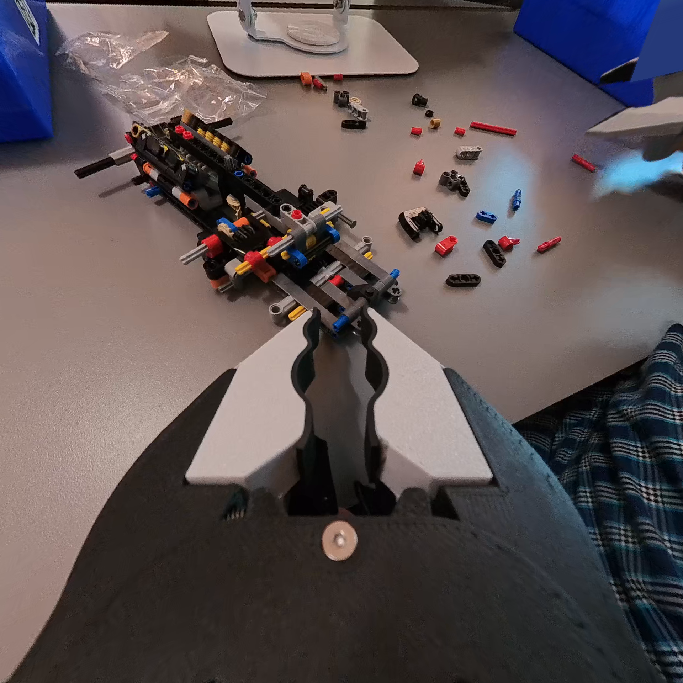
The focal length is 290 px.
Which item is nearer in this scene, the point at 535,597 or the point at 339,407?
the point at 535,597

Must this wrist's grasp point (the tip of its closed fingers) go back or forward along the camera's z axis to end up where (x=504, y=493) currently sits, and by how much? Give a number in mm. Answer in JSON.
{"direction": "back", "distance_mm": 92}

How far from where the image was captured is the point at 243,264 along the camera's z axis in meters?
0.150

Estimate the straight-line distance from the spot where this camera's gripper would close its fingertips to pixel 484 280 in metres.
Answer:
0.113

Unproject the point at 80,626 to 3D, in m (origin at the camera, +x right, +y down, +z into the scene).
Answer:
(-0.039, 0.043, 0.043)

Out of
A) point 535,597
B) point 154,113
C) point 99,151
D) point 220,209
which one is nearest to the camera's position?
point 535,597

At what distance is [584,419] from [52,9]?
24.83 inches

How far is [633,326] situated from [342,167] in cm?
24.4

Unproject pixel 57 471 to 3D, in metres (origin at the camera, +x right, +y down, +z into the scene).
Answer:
(-0.119, 0.054, 0.120)

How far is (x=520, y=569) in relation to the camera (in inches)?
1.80

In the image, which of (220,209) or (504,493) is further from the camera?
(220,209)

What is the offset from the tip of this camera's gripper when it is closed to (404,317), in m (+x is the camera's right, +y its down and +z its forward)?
(0.039, 0.000, 0.025)

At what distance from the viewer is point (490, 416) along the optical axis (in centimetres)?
7.7

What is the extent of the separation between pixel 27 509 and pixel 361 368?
0.151 m

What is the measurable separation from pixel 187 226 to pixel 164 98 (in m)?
0.161

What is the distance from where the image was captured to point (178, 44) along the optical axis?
310 millimetres

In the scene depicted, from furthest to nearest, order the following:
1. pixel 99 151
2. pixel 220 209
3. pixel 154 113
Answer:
pixel 154 113 → pixel 99 151 → pixel 220 209

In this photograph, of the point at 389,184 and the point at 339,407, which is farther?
the point at 389,184

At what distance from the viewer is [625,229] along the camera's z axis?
24.4 cm

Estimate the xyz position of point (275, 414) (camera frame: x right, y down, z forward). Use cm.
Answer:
(-1.8, 2.0, 7.8)

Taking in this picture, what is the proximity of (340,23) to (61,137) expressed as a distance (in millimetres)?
365

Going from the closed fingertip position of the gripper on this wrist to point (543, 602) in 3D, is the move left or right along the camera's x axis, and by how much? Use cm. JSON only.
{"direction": "right", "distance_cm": 3.0}

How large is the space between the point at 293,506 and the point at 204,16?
0.542 meters

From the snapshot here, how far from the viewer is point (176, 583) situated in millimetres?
44

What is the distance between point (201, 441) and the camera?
0.231 ft

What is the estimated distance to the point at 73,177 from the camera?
0.200m

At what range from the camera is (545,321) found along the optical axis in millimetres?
188
